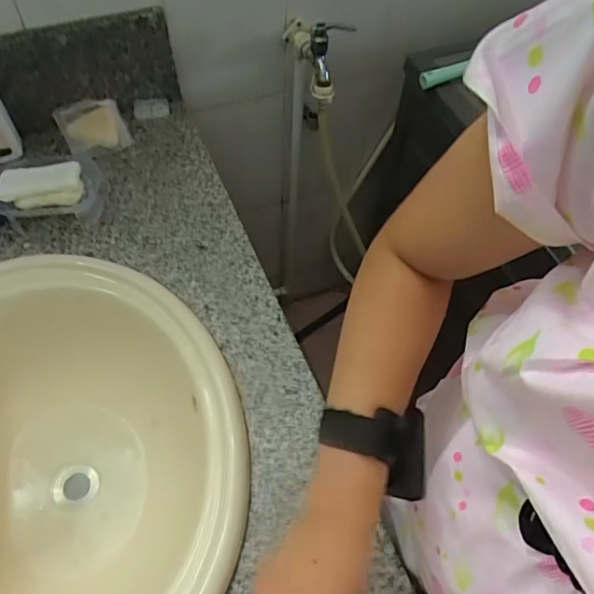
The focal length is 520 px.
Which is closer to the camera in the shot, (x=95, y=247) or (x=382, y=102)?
(x=95, y=247)

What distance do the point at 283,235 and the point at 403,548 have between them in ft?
2.890

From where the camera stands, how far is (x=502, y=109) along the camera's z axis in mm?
249

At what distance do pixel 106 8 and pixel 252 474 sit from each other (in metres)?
0.797

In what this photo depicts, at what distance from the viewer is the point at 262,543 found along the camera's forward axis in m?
0.526

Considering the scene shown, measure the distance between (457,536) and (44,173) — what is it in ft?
2.147

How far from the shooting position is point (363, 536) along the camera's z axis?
359 mm

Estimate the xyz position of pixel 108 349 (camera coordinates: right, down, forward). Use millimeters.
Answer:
(-252, 71, 697)

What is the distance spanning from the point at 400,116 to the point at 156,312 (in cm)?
58.4

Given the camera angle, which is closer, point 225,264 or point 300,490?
point 300,490

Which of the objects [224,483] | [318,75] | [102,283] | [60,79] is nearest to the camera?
[224,483]

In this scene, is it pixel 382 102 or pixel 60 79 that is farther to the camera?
pixel 382 102

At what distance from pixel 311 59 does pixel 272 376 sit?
519 mm

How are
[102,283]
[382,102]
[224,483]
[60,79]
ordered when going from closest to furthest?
[224,483] → [102,283] → [60,79] → [382,102]

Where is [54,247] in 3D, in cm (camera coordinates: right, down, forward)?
(-32.9, -6.8, 70.8)

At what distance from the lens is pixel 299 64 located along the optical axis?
850 mm

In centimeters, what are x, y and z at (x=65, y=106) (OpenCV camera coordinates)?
(-35.1, -28.9, 79.1)

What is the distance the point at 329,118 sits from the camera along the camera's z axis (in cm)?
98.4

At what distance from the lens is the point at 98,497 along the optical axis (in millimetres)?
654

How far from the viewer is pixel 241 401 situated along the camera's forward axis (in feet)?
1.998

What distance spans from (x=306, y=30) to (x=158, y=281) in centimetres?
48.1

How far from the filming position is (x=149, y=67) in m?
0.793

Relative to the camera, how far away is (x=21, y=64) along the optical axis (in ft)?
2.409
